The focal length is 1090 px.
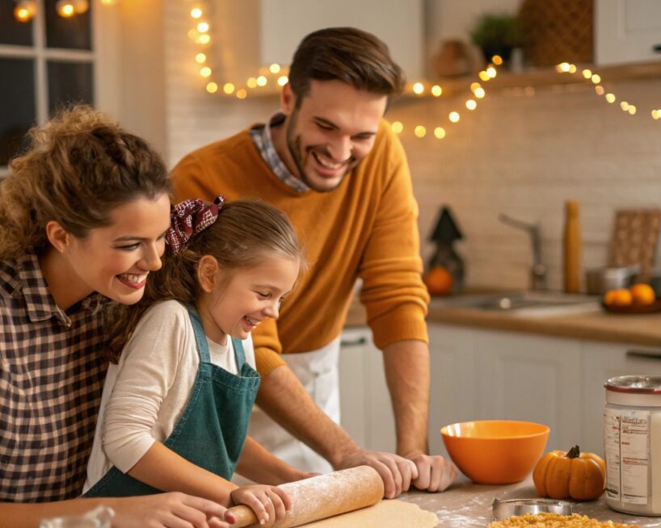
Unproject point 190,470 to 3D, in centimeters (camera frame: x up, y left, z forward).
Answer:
(-30, 21, 159)

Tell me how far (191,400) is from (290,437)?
33.7 inches

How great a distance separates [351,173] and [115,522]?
3.92 ft

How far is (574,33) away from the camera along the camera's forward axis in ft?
13.3

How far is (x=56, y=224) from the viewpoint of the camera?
152 centimetres

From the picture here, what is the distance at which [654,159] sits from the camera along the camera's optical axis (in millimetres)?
4049

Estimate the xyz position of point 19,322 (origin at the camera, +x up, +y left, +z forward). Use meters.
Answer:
(-0.08, 0.44, 1.54)

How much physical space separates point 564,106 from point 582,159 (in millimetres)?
223

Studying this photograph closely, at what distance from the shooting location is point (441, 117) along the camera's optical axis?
15.5ft

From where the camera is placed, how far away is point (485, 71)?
425 cm

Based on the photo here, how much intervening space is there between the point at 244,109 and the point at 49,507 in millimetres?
3203

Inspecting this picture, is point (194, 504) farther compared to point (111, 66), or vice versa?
point (111, 66)

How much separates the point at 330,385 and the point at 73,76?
226 cm

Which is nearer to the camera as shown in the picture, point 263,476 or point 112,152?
point 112,152

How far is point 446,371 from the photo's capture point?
3928 millimetres

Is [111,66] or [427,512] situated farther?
[111,66]

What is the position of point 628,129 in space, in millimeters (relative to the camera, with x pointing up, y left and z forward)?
(503, -1114, 4105)

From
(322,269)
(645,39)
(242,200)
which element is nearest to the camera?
(242,200)

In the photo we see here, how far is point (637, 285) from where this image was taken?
379 centimetres

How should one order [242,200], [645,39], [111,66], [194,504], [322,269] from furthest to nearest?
[111,66] → [645,39] → [322,269] → [242,200] → [194,504]

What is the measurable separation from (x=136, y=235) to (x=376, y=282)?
3.24ft

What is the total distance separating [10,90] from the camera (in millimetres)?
4170

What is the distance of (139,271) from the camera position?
5.04 feet
